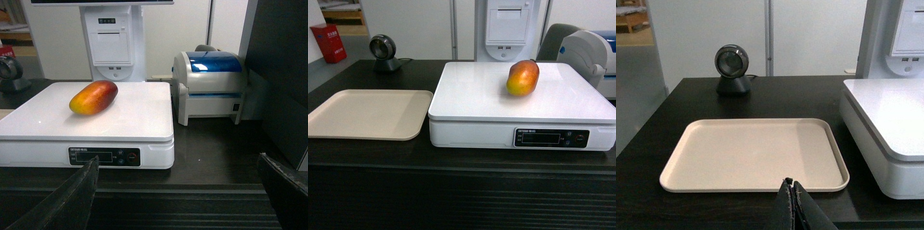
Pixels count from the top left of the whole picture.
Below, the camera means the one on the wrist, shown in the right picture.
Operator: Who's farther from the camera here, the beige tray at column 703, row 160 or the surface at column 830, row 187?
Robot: the beige tray at column 703, row 160
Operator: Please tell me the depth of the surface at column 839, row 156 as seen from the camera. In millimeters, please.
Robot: 445 mm
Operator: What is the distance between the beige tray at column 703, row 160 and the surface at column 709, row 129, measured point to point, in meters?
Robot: 0.112 m
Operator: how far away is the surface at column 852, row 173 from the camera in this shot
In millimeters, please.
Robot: 425 mm
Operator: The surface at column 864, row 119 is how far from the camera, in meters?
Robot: 0.431 m
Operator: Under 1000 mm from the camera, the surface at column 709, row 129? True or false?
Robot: true
